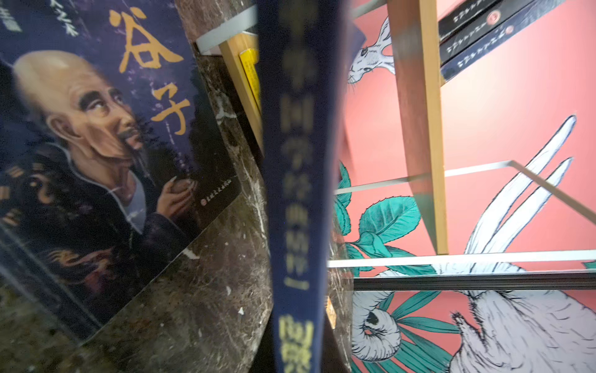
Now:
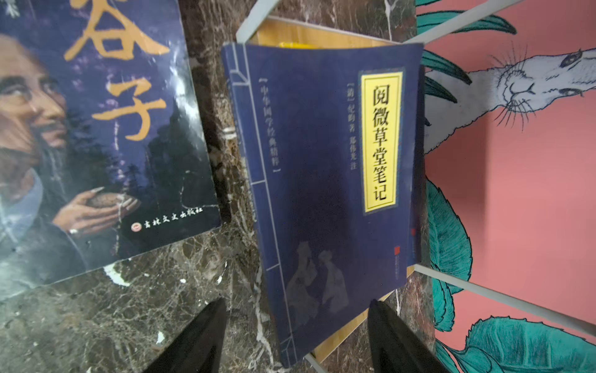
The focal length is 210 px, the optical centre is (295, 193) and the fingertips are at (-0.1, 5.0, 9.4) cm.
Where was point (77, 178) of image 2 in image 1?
[159, 172]
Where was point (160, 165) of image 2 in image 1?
[199, 151]
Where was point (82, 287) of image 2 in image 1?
[174, 269]
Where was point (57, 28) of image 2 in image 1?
[107, 44]
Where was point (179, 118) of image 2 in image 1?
[199, 113]
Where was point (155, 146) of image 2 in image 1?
[193, 137]
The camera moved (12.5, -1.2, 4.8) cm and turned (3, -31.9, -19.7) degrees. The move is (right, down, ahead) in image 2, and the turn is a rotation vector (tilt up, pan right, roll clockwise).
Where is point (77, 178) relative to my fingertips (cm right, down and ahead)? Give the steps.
Same point in image 1: (159, 172)
Lens distortion: small
Without the rotation = (159, 172) rotated by (-3, 31.9, 19.7) degrees = (300, 166)
Shift in x = 300 - 77 = 223 px
Pixels from centre = 300 - 295 = 5 px
Depth = (focal length × move right - pixels from centre × move ahead) / shift = (210 × 12.5 - 5 × 4.8) / 223 = (2625 - 24) / 223 = 2601 / 223 = 11.7 cm
Right of the camera = (x - centre x) × depth / focal length = (77 - 295) × 11.7 / 210 = -12.1 cm
Down from the camera = (y - centre y) × depth / focal length = (178 - 193) × 11.7 / 210 = -0.8 cm
Offset = (right, down, depth) - fingertips = (-12.1, -0.8, 11.7) - (-0.1, 5.0, 9.4) = (-12.0, -5.8, 2.3) cm
Between the fingers? no
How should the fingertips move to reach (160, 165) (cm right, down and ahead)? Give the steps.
Same point in image 1: (199, 151)
Lens distortion: small
Without the rotation = (199, 151) rotated by (-3, 31.9, 19.7) degrees = (336, 157)
Shift in x = 336 - 160 = 176 px
Pixels from centre = 336 - 295 = 41 px
Depth = (focal length × move right - pixels from centre × move ahead) / shift = (210 × 12.5 - 41 × 4.8) / 176 = (2625 - 196.8) / 176 = 2428.2 / 176 = 13.8 cm
Right of the camera = (x - centre x) × depth / focal length = (160 - 295) × 13.8 / 210 = -8.9 cm
Down from the camera = (y - centre y) × depth / focal length = (165 - 193) × 13.8 / 210 = -1.8 cm
Offset = (right, down, depth) - fingertips = (-8.9, -1.8, 13.8) - (-0.1, 5.0, 9.4) = (-8.8, -6.8, 4.4) cm
Between the fingers? no
